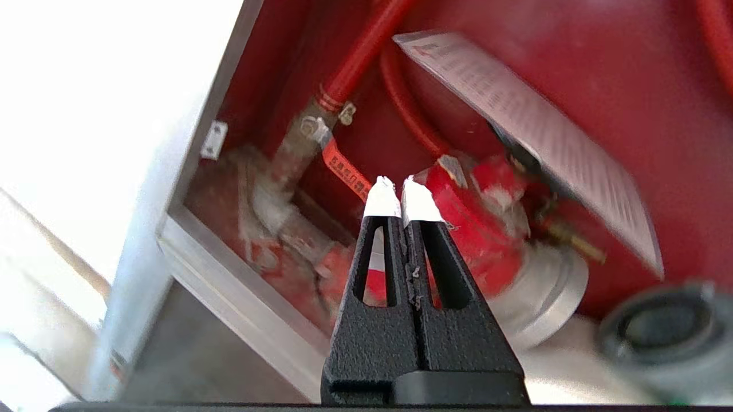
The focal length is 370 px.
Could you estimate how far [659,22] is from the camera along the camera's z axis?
0.871ft

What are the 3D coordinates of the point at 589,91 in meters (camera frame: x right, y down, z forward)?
(0.180, -0.095, 0.303)

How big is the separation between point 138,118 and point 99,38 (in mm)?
129

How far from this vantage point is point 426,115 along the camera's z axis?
36.9 centimetres

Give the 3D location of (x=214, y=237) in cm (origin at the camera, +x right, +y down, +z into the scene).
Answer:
(-15.1, 3.0, 36.0)

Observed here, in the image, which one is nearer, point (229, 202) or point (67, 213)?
point (229, 202)

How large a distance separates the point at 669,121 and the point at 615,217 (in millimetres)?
145

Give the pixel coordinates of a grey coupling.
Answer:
(664, 331)

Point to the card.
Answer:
[533,131]

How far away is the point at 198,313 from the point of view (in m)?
0.41

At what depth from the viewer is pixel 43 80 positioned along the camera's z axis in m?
0.69

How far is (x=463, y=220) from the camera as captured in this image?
26.9 centimetres

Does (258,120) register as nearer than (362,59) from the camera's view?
No

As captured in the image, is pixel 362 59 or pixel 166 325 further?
pixel 166 325

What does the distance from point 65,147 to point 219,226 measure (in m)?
0.62

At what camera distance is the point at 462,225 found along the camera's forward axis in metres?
0.27

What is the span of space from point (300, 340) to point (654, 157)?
0.34 meters

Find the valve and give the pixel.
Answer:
[475,224]

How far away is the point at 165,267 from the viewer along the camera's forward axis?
0.39m

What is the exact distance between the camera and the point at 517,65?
319mm
